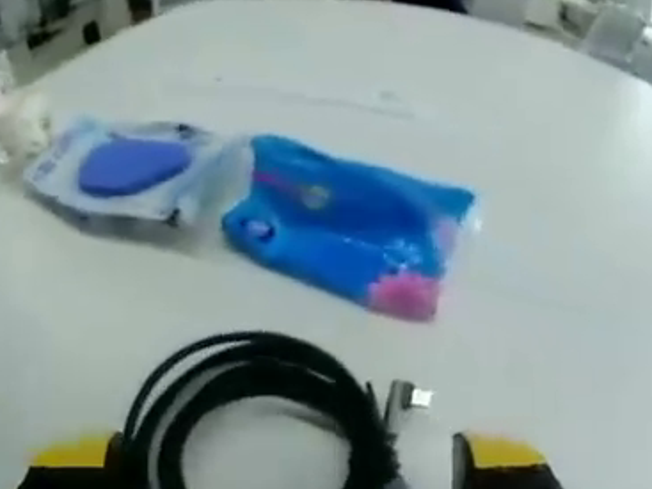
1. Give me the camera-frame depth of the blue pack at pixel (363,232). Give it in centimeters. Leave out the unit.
20.4
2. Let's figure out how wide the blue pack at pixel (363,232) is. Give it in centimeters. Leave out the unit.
7.1
